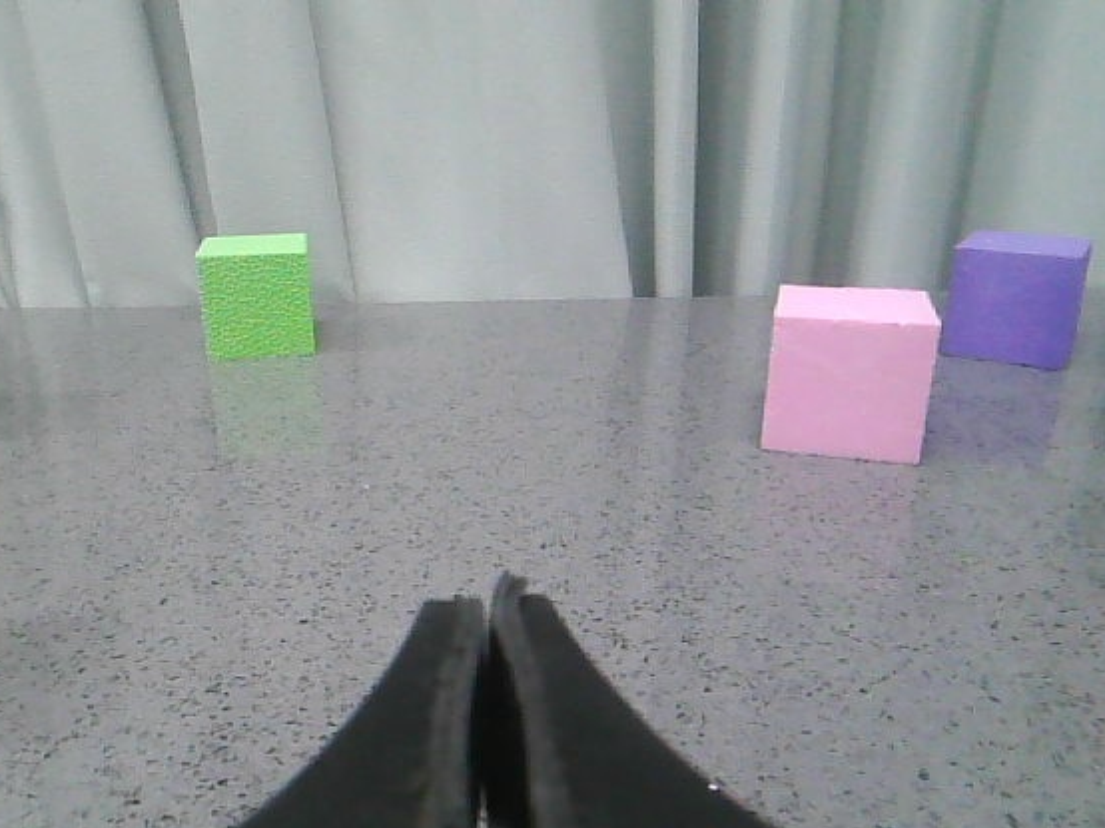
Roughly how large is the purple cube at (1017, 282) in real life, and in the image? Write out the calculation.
Physical span ~ 7.1 cm
Endpoints: (1006, 361), (1024, 234)
Apparent span = sqrt((1024 - 1006)**2 + (361 - 234)**2) = 128 px
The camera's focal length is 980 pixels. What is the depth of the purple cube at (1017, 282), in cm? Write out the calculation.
Distance = focal length * physical span / apparent span = 980 * 7.1 / 128 = 54.4 cm
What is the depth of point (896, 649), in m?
0.284
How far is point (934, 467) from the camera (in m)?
0.405
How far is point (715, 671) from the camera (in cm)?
27.5
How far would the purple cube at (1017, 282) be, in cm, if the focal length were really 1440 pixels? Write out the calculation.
Distance = focal length * physical span / apparent span = 1440 * 7.1 / 128 = 79.9 cm
